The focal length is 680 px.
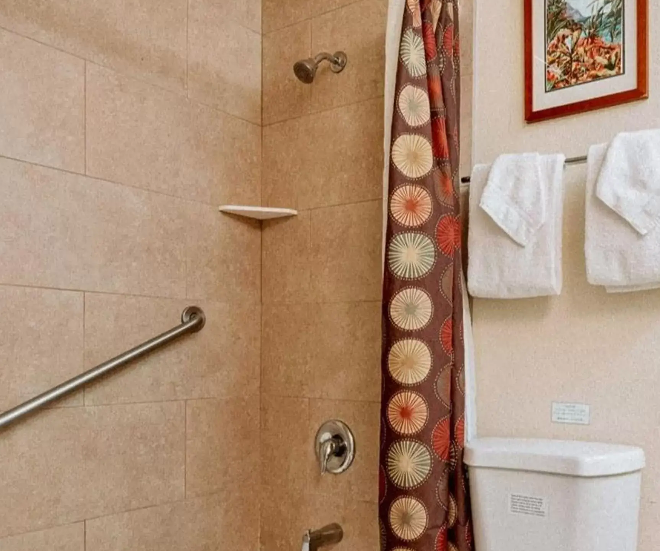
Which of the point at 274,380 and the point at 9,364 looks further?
the point at 274,380

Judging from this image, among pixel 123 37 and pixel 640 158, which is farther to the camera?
pixel 123 37

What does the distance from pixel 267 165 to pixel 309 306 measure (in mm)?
514

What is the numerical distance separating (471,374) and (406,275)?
33 centimetres

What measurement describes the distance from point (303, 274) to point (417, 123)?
2.12 ft

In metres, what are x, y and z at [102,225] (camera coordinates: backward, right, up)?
(-1.80, -0.60, 0.13)

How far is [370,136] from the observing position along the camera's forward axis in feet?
6.82

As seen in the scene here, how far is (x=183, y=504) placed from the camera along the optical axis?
6.35ft

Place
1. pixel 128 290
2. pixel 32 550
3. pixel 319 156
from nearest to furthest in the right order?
pixel 32 550
pixel 128 290
pixel 319 156

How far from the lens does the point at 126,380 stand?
1.82 metres

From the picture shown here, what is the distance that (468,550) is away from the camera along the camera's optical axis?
65.0 inches

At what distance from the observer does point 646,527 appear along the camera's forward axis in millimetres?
1577

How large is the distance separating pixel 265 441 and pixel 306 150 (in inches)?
37.6

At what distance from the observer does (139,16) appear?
6.46 feet

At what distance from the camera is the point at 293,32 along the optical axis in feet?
7.56

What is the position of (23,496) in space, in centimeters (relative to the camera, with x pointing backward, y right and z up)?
(-156, -73, -53)

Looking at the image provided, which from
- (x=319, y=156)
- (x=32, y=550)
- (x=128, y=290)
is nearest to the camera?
(x=32, y=550)

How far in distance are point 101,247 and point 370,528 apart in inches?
43.2

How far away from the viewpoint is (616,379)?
1650 mm

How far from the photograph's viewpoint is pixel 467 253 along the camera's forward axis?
1.86 metres

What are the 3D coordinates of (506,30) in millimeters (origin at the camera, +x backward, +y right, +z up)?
(-1916, 472, 648)

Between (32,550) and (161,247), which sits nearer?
(32,550)

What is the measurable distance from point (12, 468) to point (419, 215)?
3.77 ft
